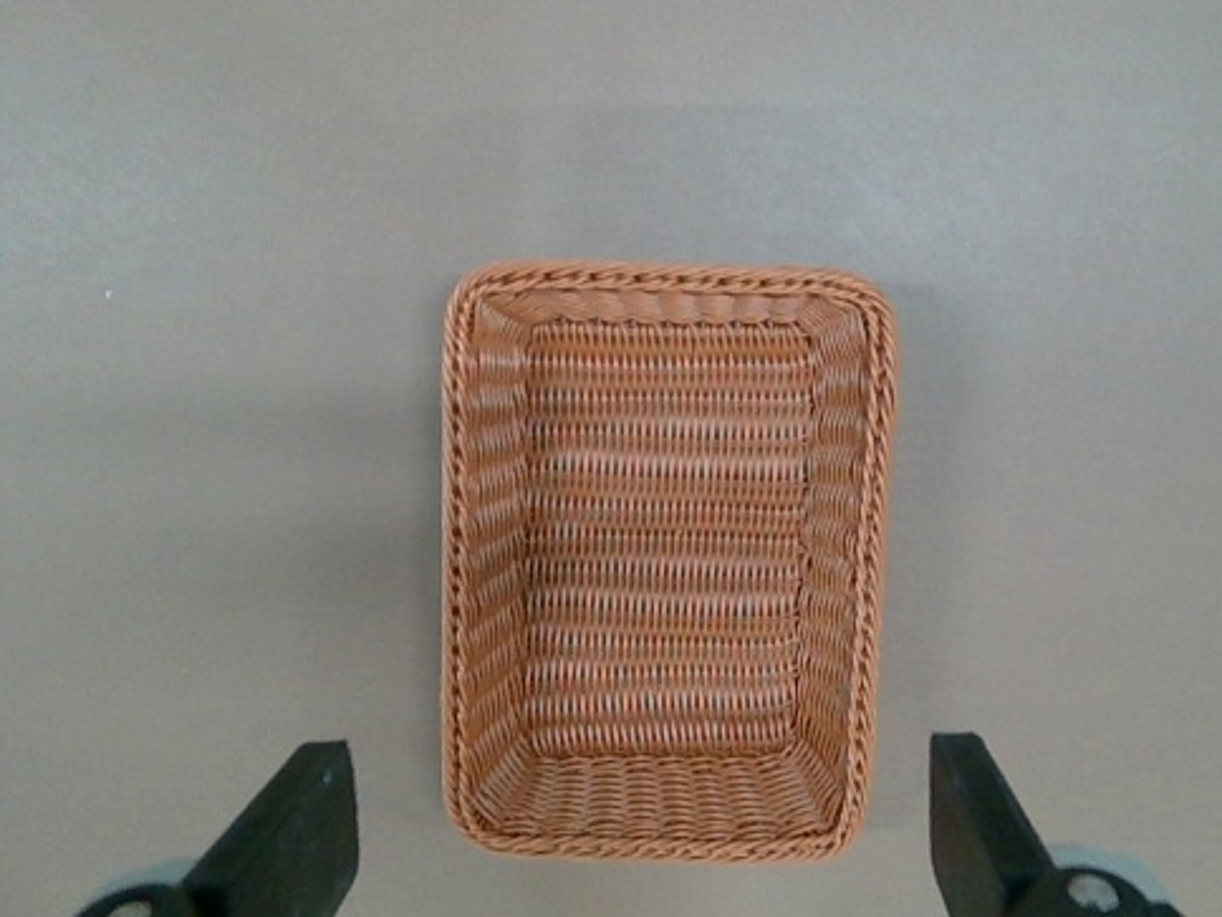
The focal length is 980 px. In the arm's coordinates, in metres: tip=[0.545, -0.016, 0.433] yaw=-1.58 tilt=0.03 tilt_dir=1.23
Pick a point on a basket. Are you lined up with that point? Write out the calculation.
Basket: pixel (670, 433)
Where the gripper would land: (700, 421)
Gap right in the image ≈ -0.018 m
Gap up in the image ≈ -0.007 m
Image right, in the arm's axes = (cos(yaw), sin(yaw)) = (cos(-1.58), sin(-1.58)) = (-0.009, -1.000)
Image up, in the arm's axes = (-sin(yaw), cos(yaw)) = (1.000, -0.009)
Move = gap right · image right + gap up · image up = -0.018 · (-0.009, -1.000) + (-0.007) · (1.000, -0.009) = (-0.007, 0.018) m
New position = tip + move = (0.545, -0.016) + (-0.007, 0.018) = (0.538, 0.002) m
Distance to move = √((-0.007)² + 0.018²) = 0.019 m
Lined up (within 0.02 m)? 0.019 < 0.02, so yes
